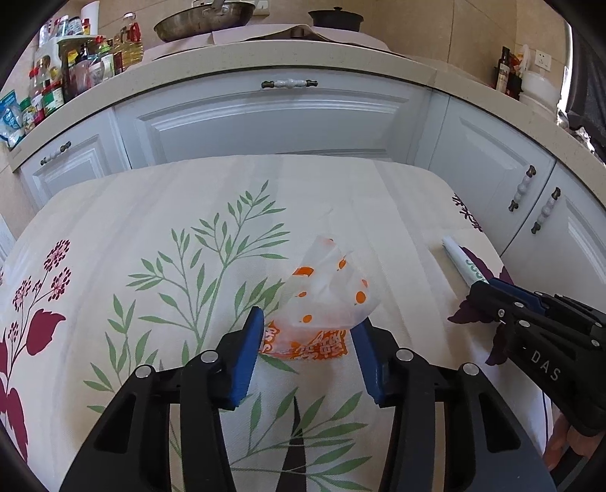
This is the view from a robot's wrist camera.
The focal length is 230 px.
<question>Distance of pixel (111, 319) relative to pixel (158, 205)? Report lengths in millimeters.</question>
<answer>roughly 138 millimeters</answer>
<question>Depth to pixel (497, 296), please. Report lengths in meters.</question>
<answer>That's 0.118 meters.</answer>
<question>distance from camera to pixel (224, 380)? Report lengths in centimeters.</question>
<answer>Estimated at 6.8 centimeters.</answer>
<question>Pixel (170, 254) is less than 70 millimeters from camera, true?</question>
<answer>no</answer>
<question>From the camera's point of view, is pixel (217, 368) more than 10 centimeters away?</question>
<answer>no</answer>
